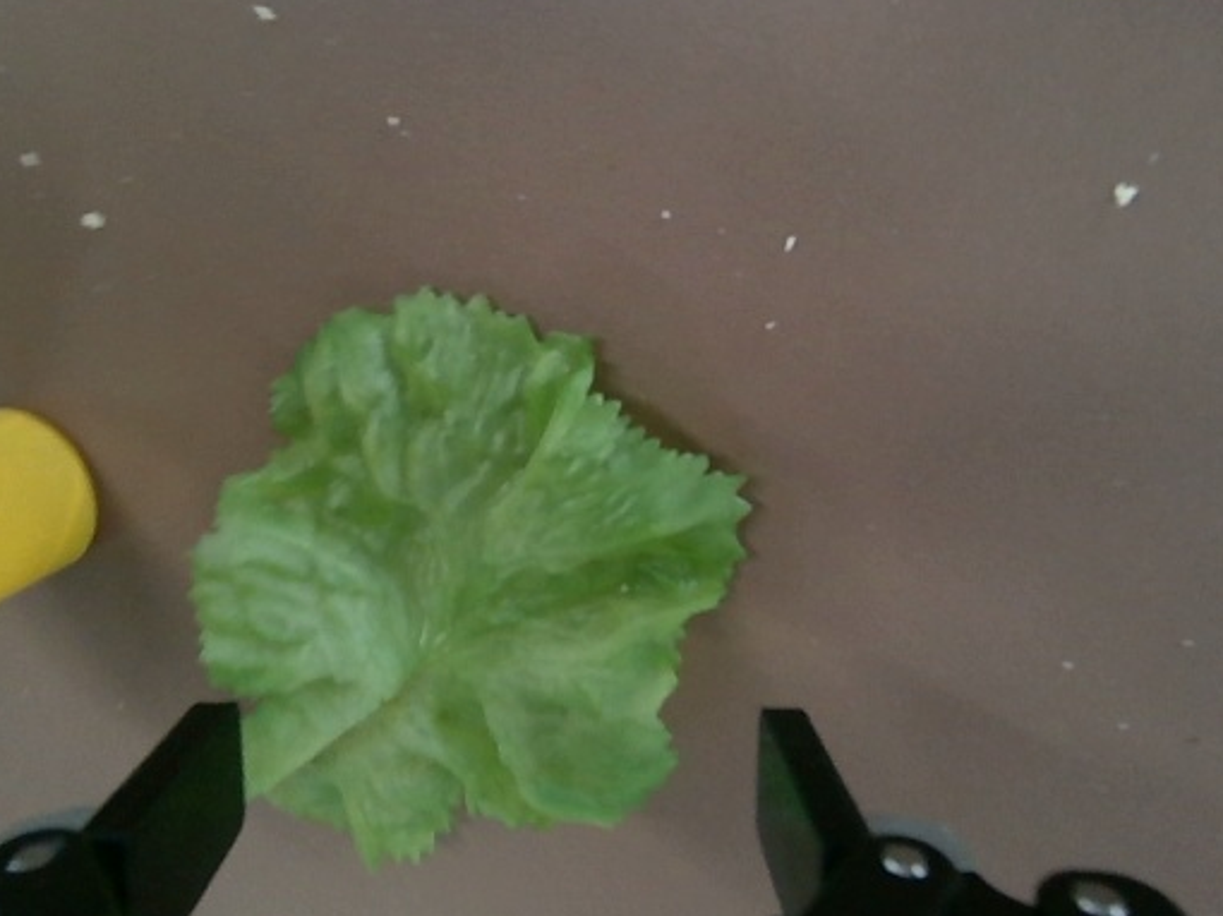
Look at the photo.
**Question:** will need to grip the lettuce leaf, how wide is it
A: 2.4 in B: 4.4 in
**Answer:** B

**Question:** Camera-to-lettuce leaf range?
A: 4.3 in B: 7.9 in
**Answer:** B

